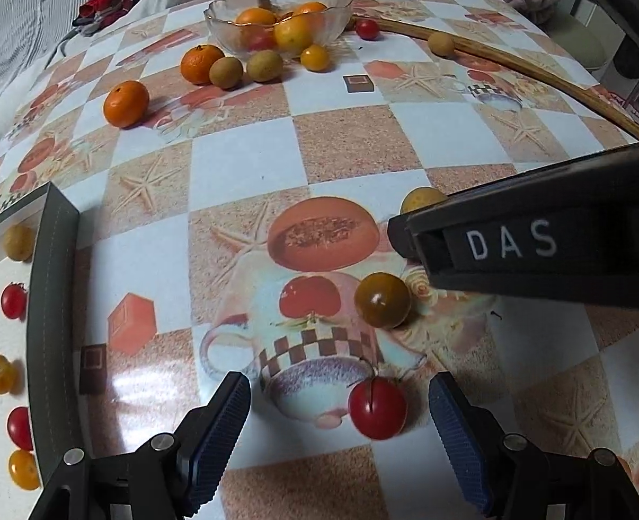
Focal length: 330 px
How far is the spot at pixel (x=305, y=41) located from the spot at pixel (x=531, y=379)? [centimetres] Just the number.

26

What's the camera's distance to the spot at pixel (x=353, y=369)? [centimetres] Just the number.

13

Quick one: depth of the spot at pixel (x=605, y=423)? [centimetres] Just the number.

10

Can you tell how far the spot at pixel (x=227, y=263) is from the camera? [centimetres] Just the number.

15

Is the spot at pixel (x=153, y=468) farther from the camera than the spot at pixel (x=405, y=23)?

no

